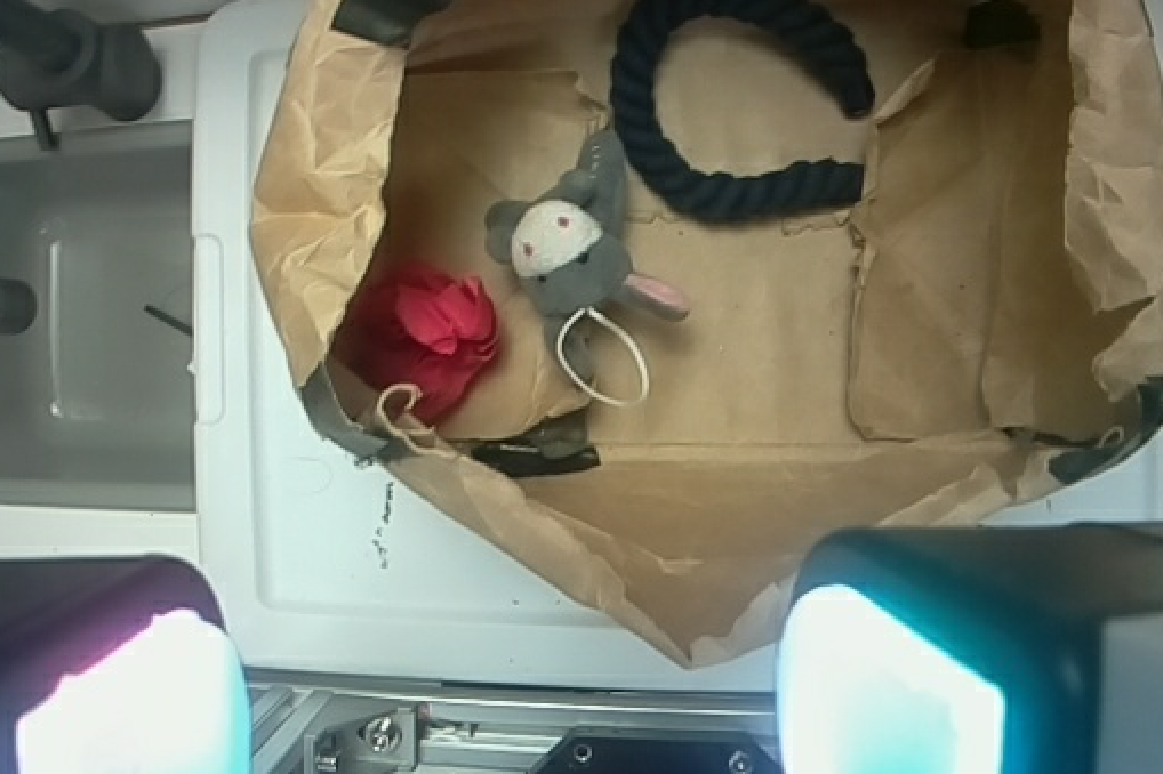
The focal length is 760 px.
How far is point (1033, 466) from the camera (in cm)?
16.2
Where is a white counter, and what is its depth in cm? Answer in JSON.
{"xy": [311, 535], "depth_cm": 31.6}
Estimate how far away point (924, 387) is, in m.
0.275
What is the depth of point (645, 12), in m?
0.275
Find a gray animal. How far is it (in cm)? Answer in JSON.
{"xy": [563, 236], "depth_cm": 25.0}
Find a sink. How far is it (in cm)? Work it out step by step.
Position in the image: (60, 327)
Edge pixels: (54, 151), (54, 503)
Apparent span = 503 - 151 = 352 px
Physical span ≈ 17.0 cm
Distance from the camera = focal length * physical span / apparent span = 760 * 17.0 / 352 = 36.7 cm
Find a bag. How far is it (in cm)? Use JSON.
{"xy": [748, 567], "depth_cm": 18.6}
